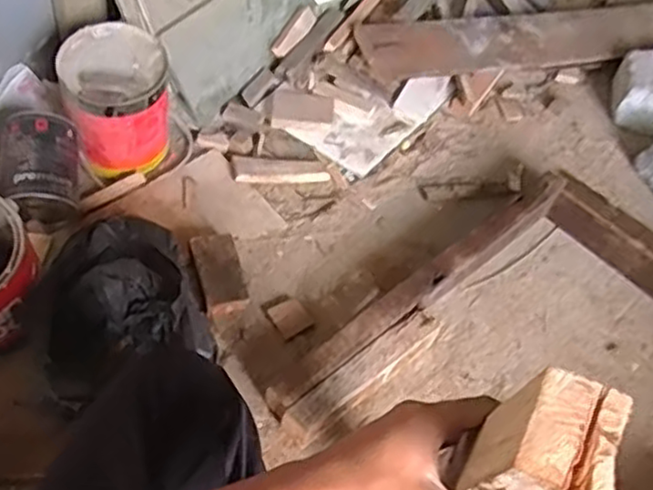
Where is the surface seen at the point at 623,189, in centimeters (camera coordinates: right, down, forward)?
(44.2, -7.7, 115.5)

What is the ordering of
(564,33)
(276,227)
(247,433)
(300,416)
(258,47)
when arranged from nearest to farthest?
(247,433) → (300,416) → (276,227) → (258,47) → (564,33)

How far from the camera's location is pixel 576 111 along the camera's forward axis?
1232 millimetres

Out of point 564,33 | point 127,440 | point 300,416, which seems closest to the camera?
point 127,440

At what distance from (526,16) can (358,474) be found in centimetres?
107.9

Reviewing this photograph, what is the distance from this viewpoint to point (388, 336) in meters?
0.859

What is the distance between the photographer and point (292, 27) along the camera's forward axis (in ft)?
3.910

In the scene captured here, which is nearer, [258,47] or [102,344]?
[102,344]

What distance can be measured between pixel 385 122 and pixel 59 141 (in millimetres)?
517

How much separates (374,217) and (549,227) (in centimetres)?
25.7

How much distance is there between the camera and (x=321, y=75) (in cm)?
117.8

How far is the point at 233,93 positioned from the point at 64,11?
286mm

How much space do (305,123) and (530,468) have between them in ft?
2.816

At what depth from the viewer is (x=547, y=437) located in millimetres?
347

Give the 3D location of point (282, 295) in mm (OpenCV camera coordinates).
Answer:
(-63, 71, 939)

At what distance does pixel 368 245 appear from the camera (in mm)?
1020

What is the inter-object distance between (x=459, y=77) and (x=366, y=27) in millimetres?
177

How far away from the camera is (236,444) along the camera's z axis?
53.8 cm

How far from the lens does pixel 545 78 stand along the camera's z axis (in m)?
1.264

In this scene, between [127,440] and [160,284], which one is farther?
[160,284]

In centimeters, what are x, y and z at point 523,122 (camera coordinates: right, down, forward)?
(30.8, -19.2, 121.0)

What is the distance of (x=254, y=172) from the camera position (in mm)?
1048

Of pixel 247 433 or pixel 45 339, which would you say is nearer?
pixel 247 433
